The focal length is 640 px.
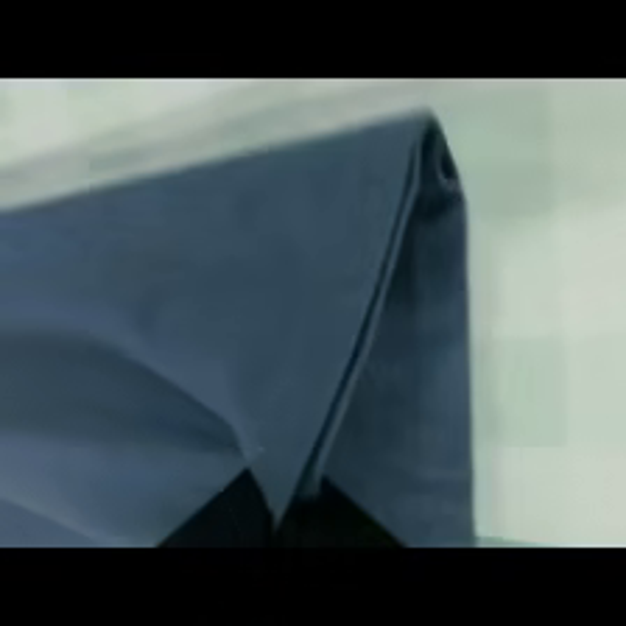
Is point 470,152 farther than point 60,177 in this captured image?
No

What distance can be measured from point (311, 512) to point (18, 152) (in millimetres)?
256

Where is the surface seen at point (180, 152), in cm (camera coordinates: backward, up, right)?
(-26.7, 8.2, -3.8)

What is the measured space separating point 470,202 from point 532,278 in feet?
0.104

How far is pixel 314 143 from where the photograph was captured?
232 mm

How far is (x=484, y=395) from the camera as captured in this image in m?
0.231

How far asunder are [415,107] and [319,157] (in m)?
0.037

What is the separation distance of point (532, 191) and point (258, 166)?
9.9 centimetres

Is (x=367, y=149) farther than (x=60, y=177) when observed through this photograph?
No

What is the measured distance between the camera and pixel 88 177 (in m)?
0.298

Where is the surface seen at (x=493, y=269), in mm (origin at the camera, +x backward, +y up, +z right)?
(-214, 26, 74)

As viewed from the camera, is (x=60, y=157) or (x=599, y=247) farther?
(x=60, y=157)

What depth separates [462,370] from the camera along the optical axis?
0.759 ft

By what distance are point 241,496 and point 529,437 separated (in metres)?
0.120

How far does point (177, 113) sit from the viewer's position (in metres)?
0.262

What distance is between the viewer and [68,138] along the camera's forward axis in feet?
0.979

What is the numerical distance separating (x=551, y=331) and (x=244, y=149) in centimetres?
13.1

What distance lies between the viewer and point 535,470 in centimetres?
23.0

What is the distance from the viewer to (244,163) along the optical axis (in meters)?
0.248

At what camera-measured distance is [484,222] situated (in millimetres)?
211

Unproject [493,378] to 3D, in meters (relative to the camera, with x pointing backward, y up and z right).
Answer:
(-0.227, -0.011, 0.078)
